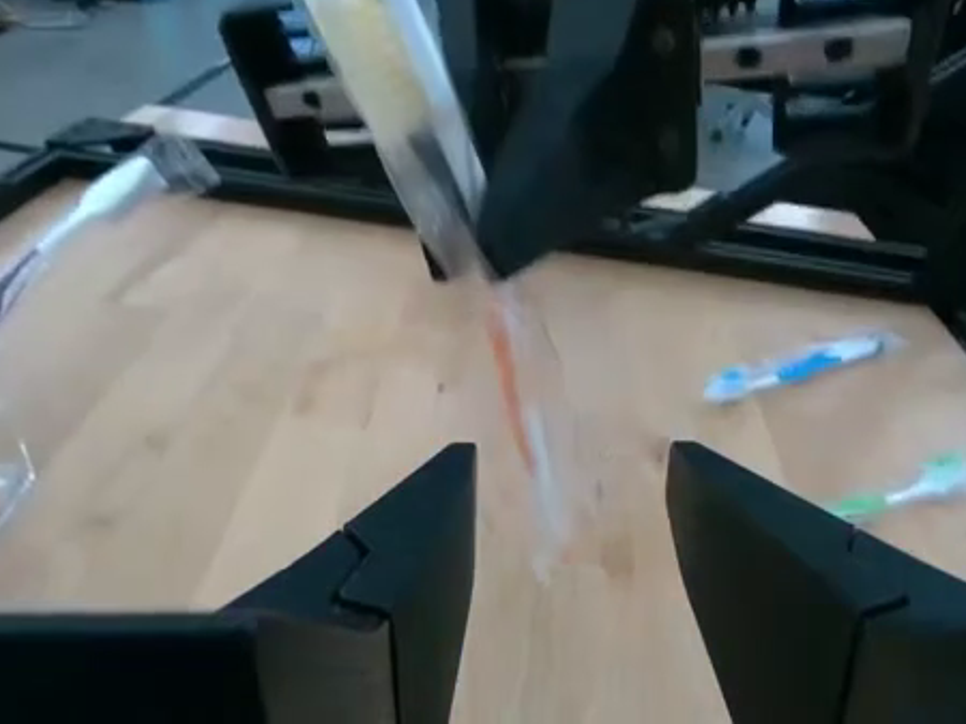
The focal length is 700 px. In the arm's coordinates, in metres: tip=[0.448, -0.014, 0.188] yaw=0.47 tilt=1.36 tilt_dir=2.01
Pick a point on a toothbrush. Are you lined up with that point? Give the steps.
Toothbrush: pixel (943, 480)
Going straight down, the gripper lands: below the image
Error right in the image ≈ 0.267 m
Error up in the image ≈ 0.213 m
Image right, in the arm's axes = (cos(yaw), sin(yaw)) = (cos(0.47), sin(0.47)) = (0.892, 0.453)
Image up, in the arm's axes = (-sin(yaw), cos(yaw)) = (-0.453, 0.892)
Move = error right * image right + error up * image up = 0.267 * (0.892, 0.453) + 0.213 * (-0.453, 0.892) = (0.142, 0.311) m
Target = tip + move = (0.448, -0.014) + (0.142, 0.311) = (0.590, 0.297) m
Length of the move = sqrt(0.142^2 + 0.311^2) = 0.342 m
Lined up (within 0.02 m)? 0.342 >= 0.02, so no
